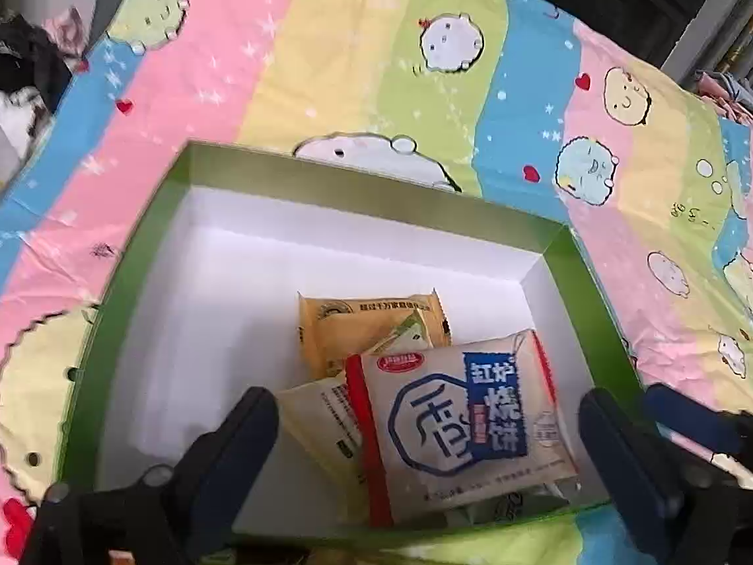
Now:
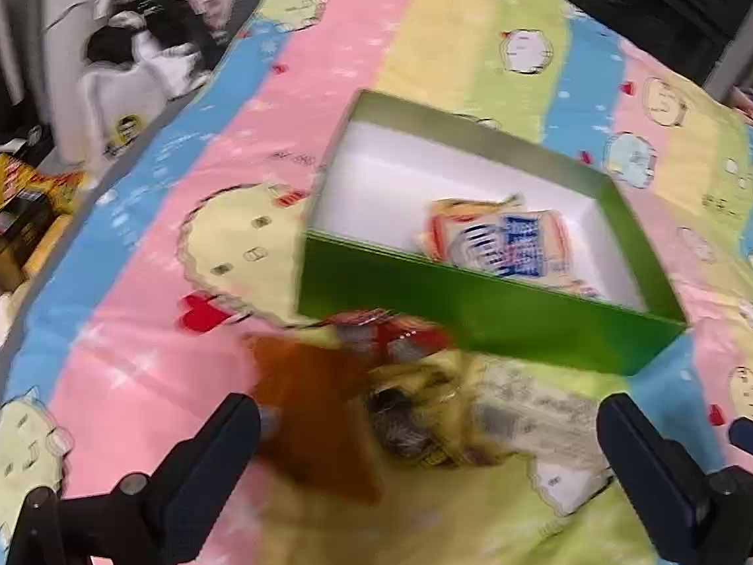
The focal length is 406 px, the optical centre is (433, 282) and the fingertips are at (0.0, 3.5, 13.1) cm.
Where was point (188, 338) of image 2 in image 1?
out of view
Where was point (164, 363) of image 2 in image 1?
out of view
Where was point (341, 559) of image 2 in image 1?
out of view
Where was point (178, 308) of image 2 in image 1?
[1, 521]
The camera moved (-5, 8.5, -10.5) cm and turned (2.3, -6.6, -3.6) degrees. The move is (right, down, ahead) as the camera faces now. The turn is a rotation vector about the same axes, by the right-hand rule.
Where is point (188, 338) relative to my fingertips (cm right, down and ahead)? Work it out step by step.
In image 1: out of view, so can't triangulate
Estimated depth ≈ 18.7 cm
Right of the camera ≈ -13.1 cm
Down from the camera ≈ 3.0 cm
From the fingertips = (right, down, depth) - fingertips = (-13.1, 3.0, 18.7) - (0.0, 3.5, 13.1) = (-13.1, -0.5, 5.6) cm
Between the fingers? no
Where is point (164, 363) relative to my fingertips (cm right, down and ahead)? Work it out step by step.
In image 1: out of view, so can't triangulate
Estimated depth ≈ 17.3 cm
Right of the camera ≈ -13.9 cm
Down from the camera ≈ 4.2 cm
From the fingertips = (right, down, depth) - fingertips = (-13.9, 4.2, 17.3) - (0.0, 3.5, 13.1) = (-13.9, 0.7, 4.2) cm
Between the fingers? no
